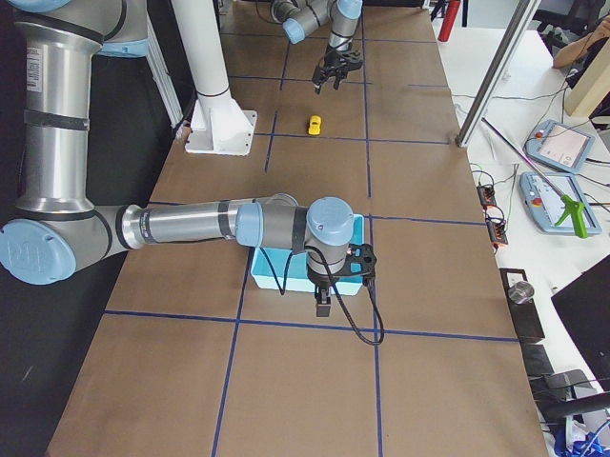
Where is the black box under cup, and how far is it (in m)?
(526, 321), 1.060 m
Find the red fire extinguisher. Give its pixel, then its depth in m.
(451, 13), 1.991 m
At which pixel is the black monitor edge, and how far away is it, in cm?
(582, 306), 90.5 cm
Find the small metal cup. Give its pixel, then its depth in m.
(521, 291), 1.088 m
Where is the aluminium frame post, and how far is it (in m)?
(496, 75), 1.174 m
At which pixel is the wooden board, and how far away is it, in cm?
(592, 86), 160.0 cm
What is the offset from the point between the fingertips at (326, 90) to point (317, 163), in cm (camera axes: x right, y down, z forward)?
-3.0, 26.2, 6.3
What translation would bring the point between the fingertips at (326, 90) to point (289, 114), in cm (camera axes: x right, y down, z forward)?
-15.0, 1.7, 23.5
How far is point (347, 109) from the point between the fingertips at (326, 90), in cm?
28.3
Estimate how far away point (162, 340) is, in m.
0.992
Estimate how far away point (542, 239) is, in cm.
130.6
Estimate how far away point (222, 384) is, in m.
0.927
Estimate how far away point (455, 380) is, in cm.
93.1
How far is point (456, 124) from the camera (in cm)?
151.7
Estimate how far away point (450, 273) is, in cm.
111.1
